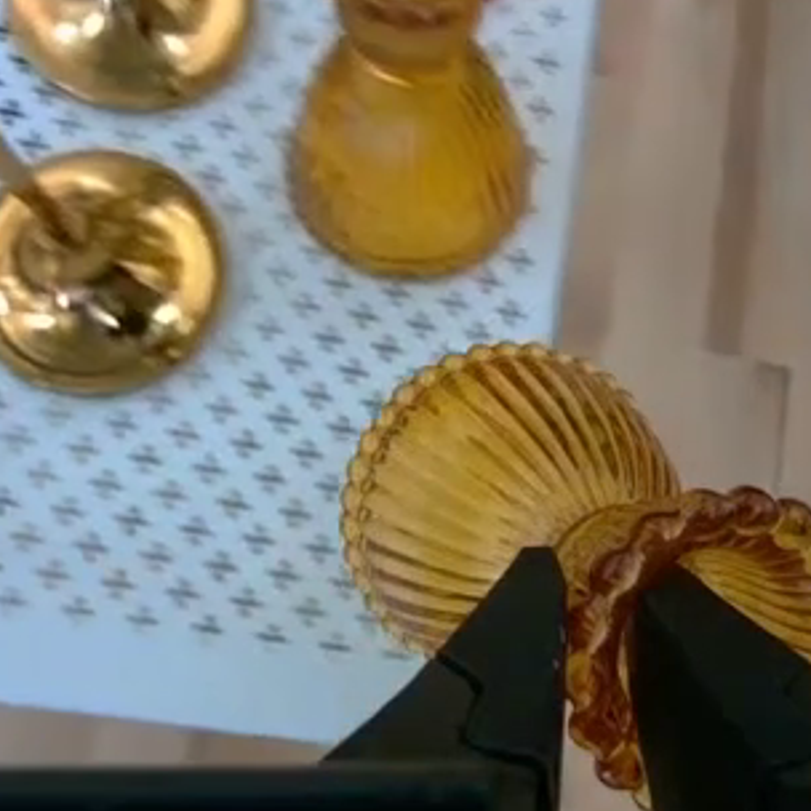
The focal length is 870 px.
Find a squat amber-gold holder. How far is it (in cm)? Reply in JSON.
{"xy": [513, 460], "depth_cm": 15.2}
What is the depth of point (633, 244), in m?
0.413
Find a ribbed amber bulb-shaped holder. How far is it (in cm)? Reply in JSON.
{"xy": [412, 161], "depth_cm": 22.5}
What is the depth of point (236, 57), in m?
0.250
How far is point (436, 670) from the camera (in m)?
0.073
